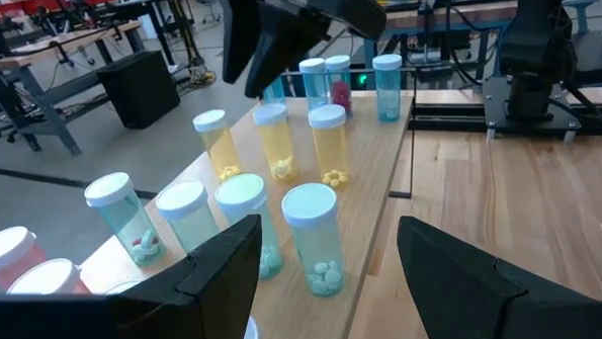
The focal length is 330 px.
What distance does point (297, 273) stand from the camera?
0.193m

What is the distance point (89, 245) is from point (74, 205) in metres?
0.520

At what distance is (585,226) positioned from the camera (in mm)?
353

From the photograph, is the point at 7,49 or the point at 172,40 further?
the point at 172,40

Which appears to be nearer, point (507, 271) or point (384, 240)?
point (507, 271)

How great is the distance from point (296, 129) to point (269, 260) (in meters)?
0.181

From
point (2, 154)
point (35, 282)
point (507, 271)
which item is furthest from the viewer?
point (2, 154)

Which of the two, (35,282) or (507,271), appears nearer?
(507,271)

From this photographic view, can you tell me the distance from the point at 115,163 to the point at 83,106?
1204 millimetres

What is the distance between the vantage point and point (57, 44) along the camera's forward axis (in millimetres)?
2778

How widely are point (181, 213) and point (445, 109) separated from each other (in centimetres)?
55.2

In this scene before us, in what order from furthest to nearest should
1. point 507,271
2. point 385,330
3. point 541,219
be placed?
point 541,219
point 385,330
point 507,271

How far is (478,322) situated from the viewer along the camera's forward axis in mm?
66

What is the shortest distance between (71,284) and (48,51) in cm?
330.3

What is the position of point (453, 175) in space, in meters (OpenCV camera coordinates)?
(0.220, 0.009, 0.466)

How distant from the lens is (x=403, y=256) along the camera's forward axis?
101mm

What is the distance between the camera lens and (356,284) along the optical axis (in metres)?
0.181

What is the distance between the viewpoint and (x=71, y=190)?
90.20 inches

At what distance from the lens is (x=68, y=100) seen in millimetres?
3498

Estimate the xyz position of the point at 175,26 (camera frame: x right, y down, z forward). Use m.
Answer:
(-1.553, -1.768, 4.089)

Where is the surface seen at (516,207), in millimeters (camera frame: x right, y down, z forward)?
(264, 47, 393)

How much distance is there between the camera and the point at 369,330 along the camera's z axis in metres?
0.302

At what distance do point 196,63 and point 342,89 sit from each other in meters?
4.161
